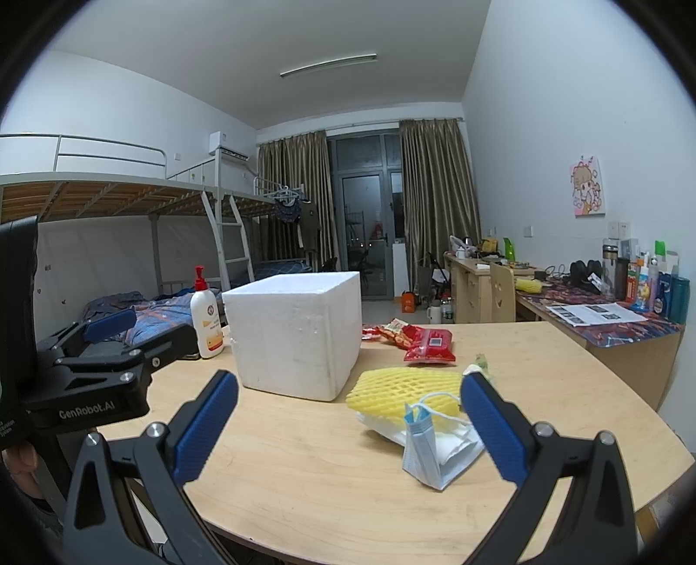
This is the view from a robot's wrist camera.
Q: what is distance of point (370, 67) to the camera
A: 236.4 centimetres
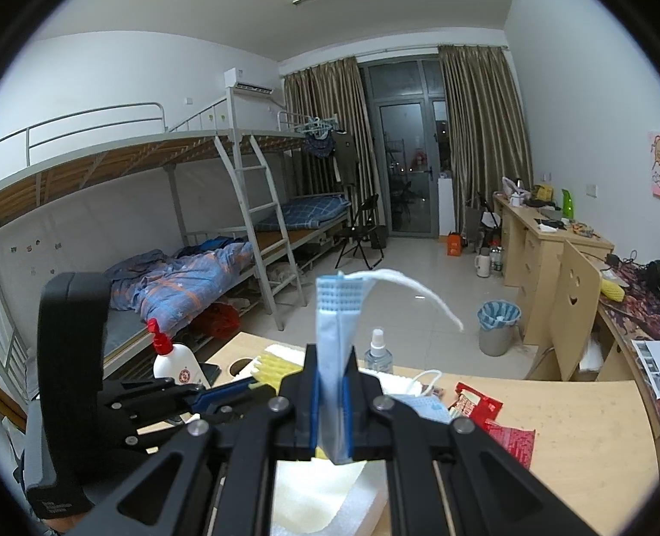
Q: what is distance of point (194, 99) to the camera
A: 218.8 centimetres
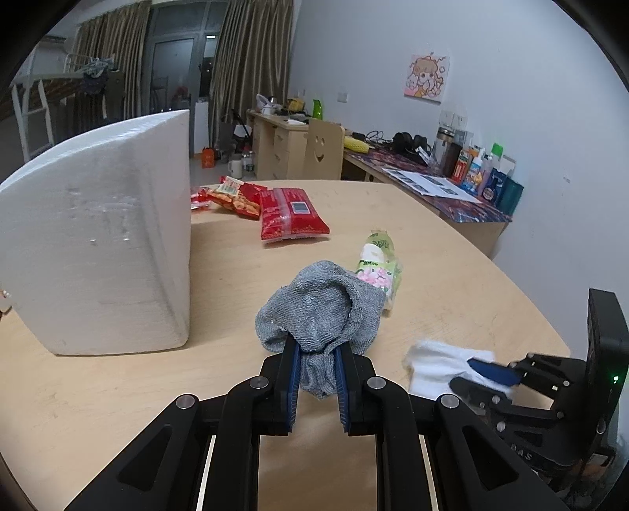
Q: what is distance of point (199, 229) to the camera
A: 30.2 centimetres
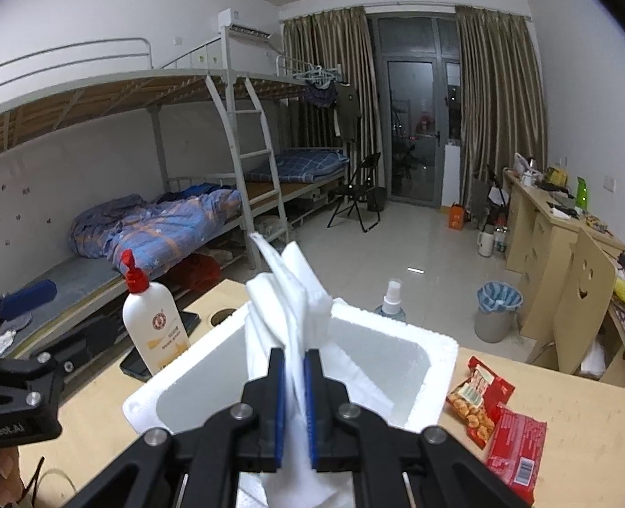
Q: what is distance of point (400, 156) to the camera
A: 339.7 centimetres
